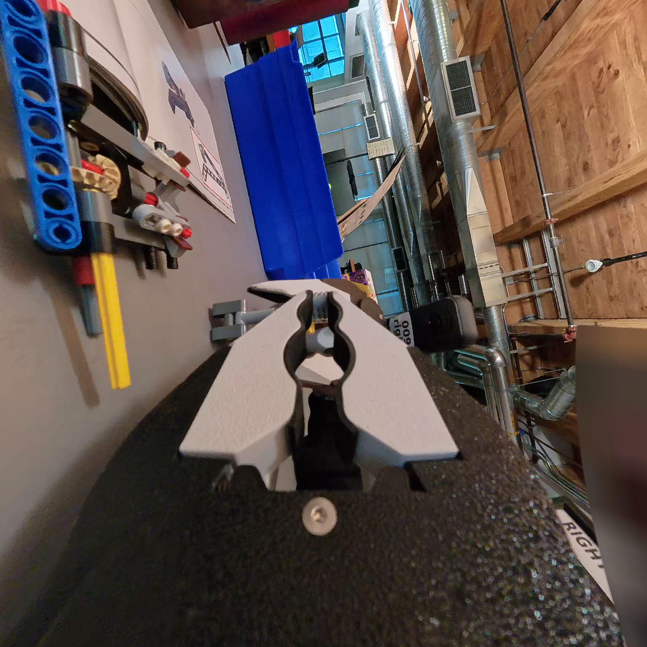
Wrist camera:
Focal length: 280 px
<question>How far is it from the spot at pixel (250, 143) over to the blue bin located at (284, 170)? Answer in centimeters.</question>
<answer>The vector from the spot at pixel (250, 143) to the blue bin located at (284, 170) has a length of 6.0 cm.</answer>
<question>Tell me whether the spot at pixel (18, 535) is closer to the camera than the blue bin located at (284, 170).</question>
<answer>Yes</answer>
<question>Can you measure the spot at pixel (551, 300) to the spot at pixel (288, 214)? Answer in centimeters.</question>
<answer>The straight-line distance between the spot at pixel (551, 300) and the spot at pixel (288, 214) is 416.7 cm.</answer>
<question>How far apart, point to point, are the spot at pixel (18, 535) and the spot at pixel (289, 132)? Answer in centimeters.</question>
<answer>The spot at pixel (18, 535) and the spot at pixel (289, 132) sit about 40.7 cm from each other.</answer>
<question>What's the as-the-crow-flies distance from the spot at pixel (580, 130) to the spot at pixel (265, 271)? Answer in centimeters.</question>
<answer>A straight line from the spot at pixel (580, 130) to the spot at pixel (265, 271) would be 385.5 cm long.</answer>
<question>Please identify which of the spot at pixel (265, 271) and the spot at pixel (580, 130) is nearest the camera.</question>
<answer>Of the two, the spot at pixel (265, 271) and the spot at pixel (580, 130), the one nearest the camera is the spot at pixel (265, 271).</answer>
